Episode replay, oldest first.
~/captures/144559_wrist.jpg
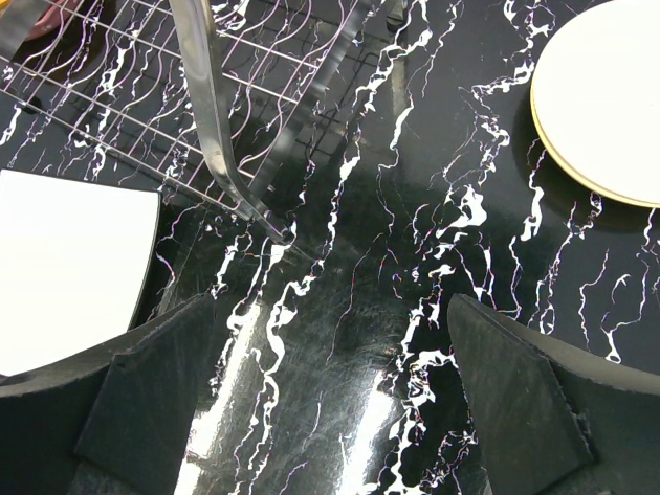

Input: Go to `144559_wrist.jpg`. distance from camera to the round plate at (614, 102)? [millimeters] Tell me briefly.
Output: 361 mm, roughly.
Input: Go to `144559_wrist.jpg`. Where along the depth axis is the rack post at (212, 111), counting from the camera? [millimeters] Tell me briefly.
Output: Roughly 232 mm.
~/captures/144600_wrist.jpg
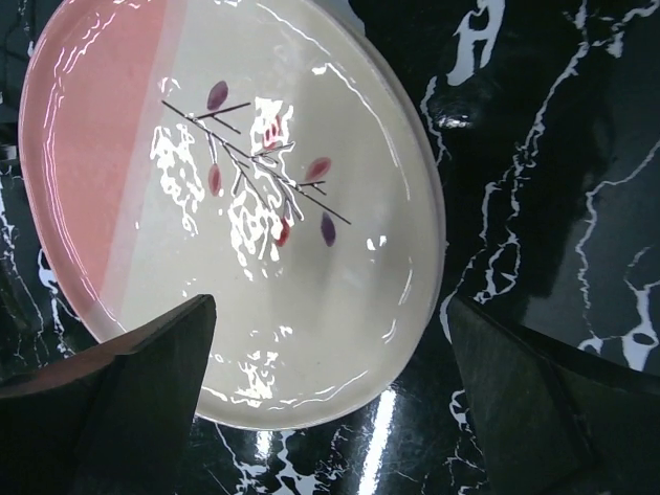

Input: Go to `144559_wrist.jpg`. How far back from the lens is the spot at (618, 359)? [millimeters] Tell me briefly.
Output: About 324 mm from the camera.
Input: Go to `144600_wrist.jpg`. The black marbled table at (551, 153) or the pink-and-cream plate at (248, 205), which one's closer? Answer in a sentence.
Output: The black marbled table is in front.
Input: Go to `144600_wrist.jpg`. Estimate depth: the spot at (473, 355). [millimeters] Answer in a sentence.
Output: It's roughly 121 mm from the lens.
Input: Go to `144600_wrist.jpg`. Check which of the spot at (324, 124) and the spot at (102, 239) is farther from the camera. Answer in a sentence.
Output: The spot at (102, 239) is deeper.
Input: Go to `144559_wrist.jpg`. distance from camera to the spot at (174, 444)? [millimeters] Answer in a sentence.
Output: It's about 112 mm away.
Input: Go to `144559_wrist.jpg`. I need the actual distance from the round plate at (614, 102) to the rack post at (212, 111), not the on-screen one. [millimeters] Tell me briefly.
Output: About 350 mm.
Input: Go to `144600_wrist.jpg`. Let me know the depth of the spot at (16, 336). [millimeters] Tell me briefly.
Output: 313 mm from the camera.
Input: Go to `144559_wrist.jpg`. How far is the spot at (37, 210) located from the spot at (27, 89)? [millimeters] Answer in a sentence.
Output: The distance is about 193 mm.
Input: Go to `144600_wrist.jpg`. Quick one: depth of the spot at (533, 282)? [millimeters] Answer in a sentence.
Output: I'd estimate 158 mm.
